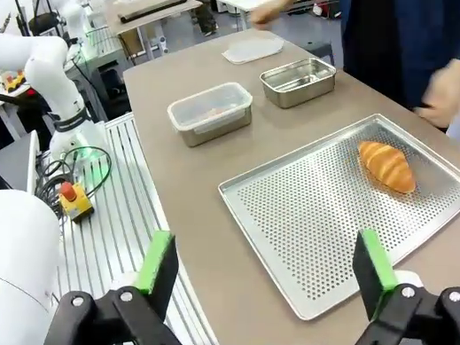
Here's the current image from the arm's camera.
straight-line distance the croissant at (387,166) to the perforated tray at (318,226)	16.5 centimeters
the perforated tray range from camera	51.5 centimeters
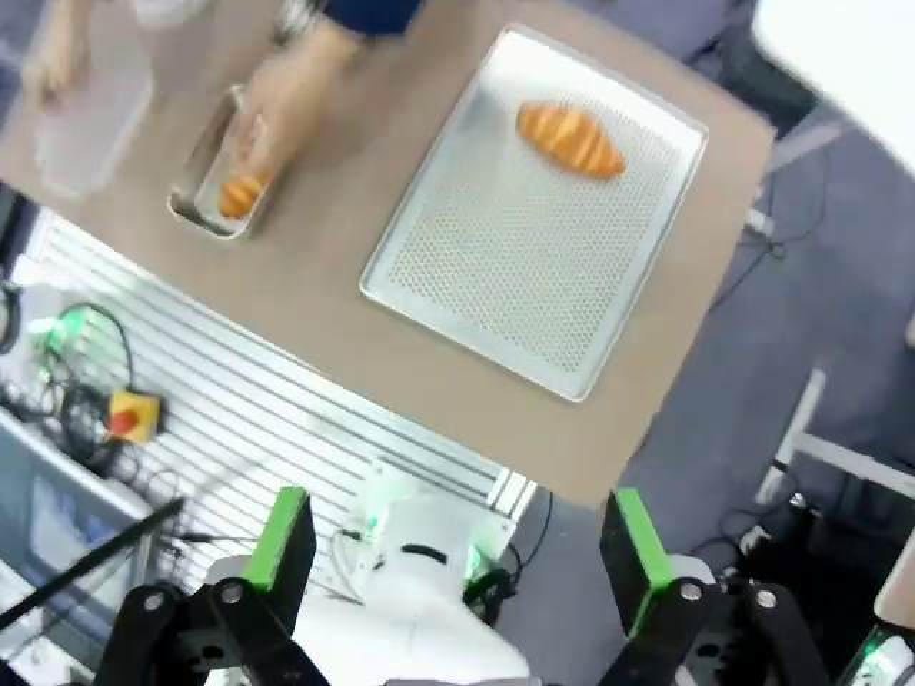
the tray range from camera	61.6 centimeters
